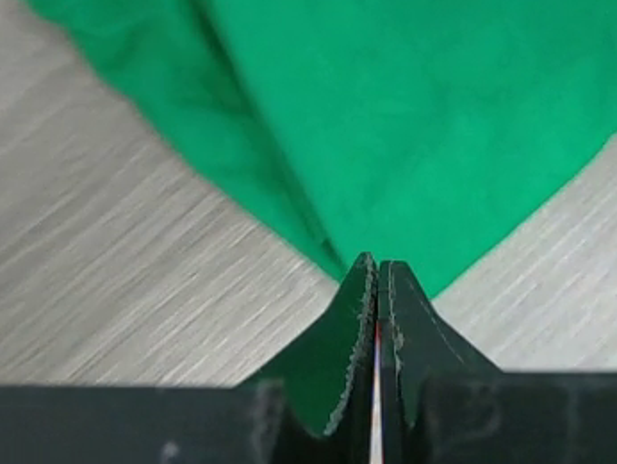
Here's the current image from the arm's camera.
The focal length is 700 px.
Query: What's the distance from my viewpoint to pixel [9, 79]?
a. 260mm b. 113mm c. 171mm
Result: a. 260mm
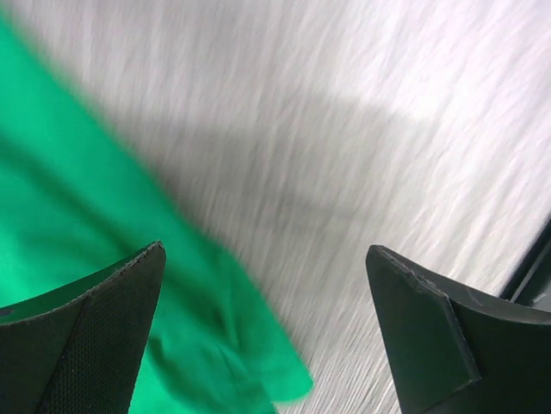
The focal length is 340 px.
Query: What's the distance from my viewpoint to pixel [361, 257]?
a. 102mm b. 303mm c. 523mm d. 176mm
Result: d. 176mm
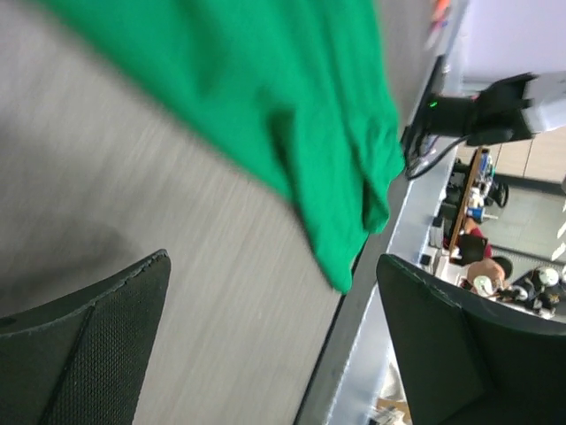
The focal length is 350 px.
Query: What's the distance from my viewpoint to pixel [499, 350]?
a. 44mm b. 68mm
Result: b. 68mm
